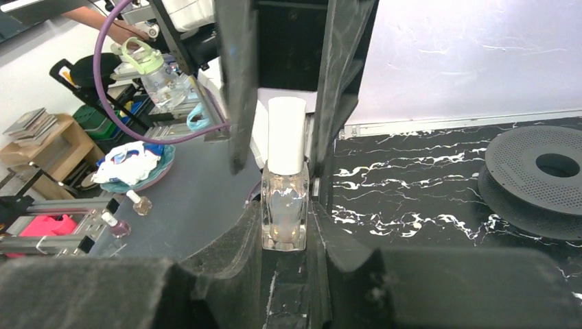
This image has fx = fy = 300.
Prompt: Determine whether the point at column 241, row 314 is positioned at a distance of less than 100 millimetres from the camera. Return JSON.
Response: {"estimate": true}

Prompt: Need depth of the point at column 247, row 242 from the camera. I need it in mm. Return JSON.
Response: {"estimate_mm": 92}

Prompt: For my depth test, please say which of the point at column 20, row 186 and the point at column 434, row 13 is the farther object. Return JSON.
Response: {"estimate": "point at column 20, row 186"}

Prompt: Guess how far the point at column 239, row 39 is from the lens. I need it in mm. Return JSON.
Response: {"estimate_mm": 125}

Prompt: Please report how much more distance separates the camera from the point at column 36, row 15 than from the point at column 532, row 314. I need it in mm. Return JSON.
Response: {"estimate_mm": 691}

